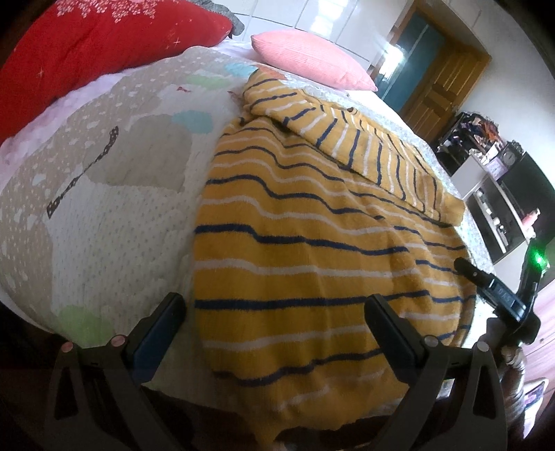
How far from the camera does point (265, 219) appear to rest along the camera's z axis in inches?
5.35

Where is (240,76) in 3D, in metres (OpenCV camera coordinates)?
(-0.074, -0.331, 0.361)

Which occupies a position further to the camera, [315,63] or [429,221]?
[315,63]

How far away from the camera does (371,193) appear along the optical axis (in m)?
0.219

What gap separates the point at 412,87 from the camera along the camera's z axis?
86.56 inches

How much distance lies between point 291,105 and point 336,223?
7.36 inches

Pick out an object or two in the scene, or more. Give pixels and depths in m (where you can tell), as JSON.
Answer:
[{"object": "yellow sweater", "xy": [312, 250], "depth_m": 0.135}, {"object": "pink pillow", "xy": [312, 59], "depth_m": 0.467}, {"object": "red quilt", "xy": [87, 45]}, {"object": "quilted bed cover", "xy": [104, 194], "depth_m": 0.113}, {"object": "wooden door", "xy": [444, 80]}]

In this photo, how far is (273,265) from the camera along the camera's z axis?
0.124 m

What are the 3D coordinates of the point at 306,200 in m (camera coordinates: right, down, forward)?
(0.023, -0.024, 0.157)

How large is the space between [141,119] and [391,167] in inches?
13.29

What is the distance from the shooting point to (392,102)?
2491mm

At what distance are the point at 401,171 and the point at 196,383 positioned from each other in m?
0.356

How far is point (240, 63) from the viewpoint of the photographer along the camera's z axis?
40.0 cm

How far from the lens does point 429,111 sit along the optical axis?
1.917 metres

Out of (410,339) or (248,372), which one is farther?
(248,372)

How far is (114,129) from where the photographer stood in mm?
154

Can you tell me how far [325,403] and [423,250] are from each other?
17.7cm

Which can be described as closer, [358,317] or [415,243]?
[358,317]
